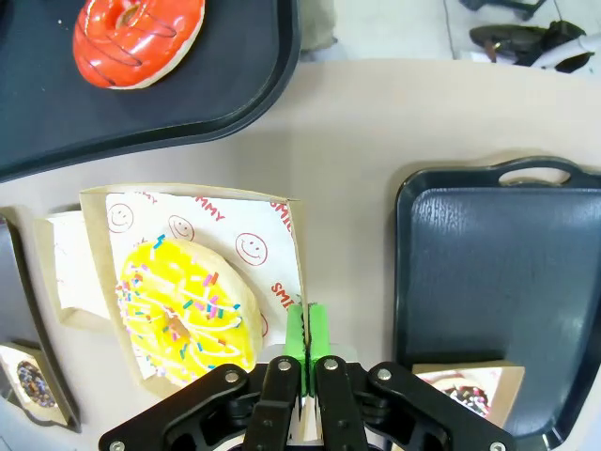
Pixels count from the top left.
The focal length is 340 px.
The spot at x=109, y=332 sits 372 mm from the camera.
Measured from the camera, the yellow-iced donut at x=183, y=315 is 152 mm away.
From the viewpoint of this photo, the spot at x=11, y=198 is 346 mm away.
Measured point to point, the red-iced donut at x=137, y=36 and the yellow-iced donut at x=183, y=315 are 161 mm apart.
Of the spot at x=338, y=214 and the red-iced donut at x=137, y=36, the more remote from the camera is the spot at x=338, y=214.
